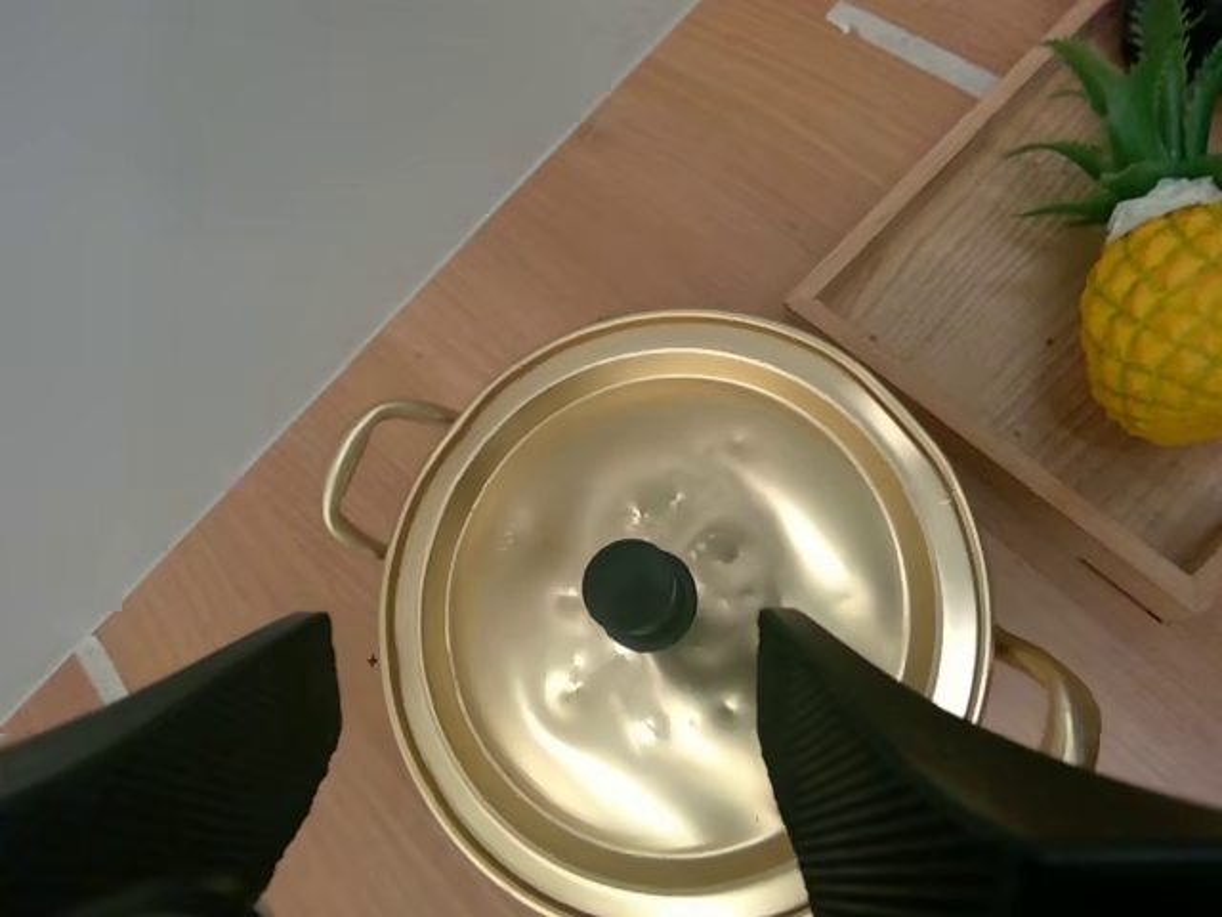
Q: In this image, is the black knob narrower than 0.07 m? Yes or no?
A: yes
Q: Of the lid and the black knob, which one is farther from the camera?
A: the lid
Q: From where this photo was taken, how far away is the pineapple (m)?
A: 0.204 m
